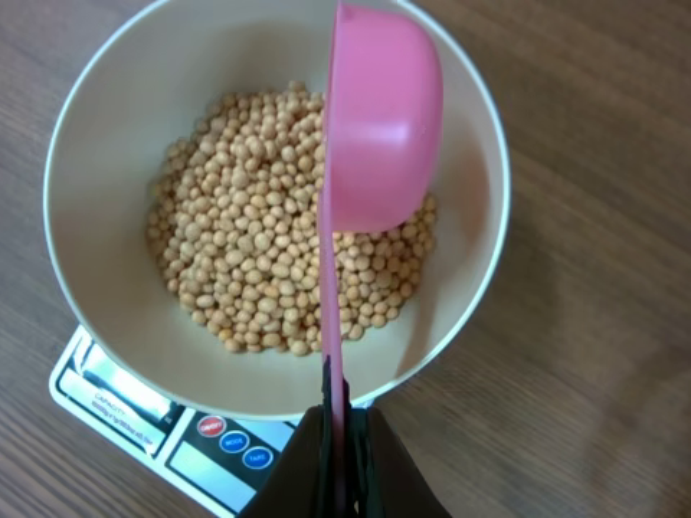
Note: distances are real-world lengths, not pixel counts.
d(pixel x=209, y=289, pixel x=318, y=359):
2.3 inches
distance from camera to pixel x=638, y=390:
9.8 inches
measured depth of pixel x=569, y=294:
10.2 inches
extra depth of pixel x=318, y=359 over pixel x=406, y=94:
3.5 inches
range to pixel x=32, y=317:
10.5 inches
3D dist pixel x=48, y=209 to pixel x=406, y=94:
5.3 inches
